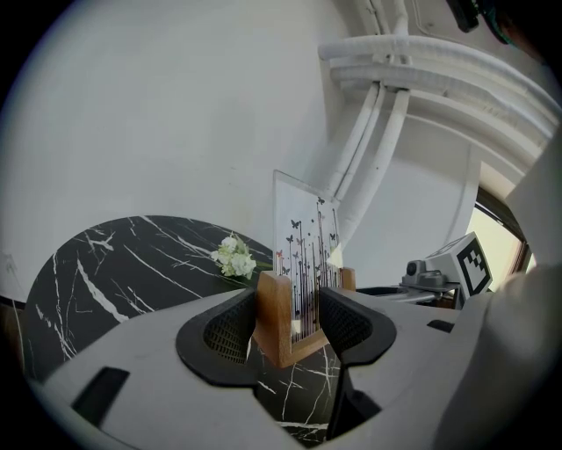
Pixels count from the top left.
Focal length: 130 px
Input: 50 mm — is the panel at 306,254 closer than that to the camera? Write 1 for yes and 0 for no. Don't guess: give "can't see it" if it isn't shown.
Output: 0
